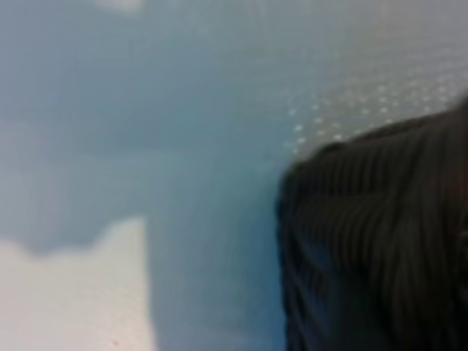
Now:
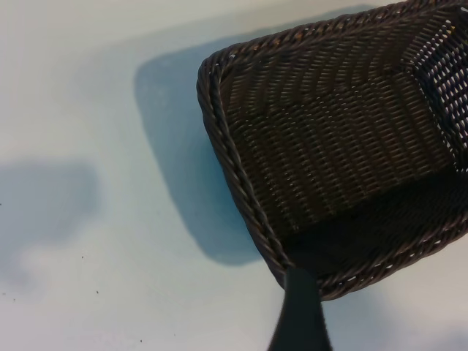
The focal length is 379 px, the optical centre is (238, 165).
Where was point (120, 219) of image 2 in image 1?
out of view
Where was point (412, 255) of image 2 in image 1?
out of view
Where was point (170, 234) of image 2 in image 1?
out of view
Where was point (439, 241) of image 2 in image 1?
out of view
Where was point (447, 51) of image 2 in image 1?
out of view
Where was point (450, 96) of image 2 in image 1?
out of view
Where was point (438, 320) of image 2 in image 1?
out of view
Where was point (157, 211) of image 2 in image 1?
out of view
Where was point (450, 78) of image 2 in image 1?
out of view
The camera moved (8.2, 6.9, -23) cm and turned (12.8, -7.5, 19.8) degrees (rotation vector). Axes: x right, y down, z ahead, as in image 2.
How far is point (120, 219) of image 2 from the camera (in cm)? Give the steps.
Same point in image 1: out of view, so can't triangulate
Estimated depth ~ 32.9 cm
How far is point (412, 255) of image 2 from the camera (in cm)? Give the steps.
Same point in image 1: out of view, so can't triangulate
Estimated depth ~ 29.3 cm
